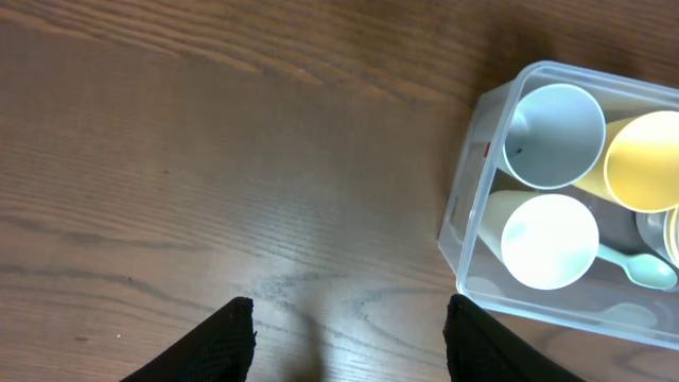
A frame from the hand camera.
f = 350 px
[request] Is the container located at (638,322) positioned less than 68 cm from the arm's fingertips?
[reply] Yes.
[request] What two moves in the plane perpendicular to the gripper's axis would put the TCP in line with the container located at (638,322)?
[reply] Right: 25.0 cm; down: 15.4 cm.
